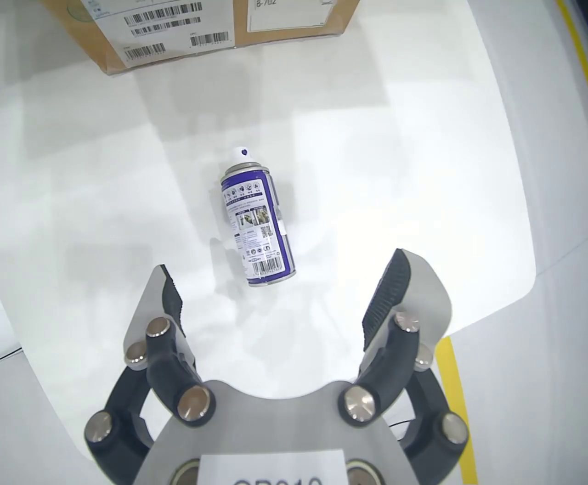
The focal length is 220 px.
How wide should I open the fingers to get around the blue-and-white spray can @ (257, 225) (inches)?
I'd say 1.6 inches.
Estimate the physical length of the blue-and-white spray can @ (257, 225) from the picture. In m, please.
About 0.098 meters, I think.
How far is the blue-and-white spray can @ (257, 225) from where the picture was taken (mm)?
Its depth is about 171 millimeters.
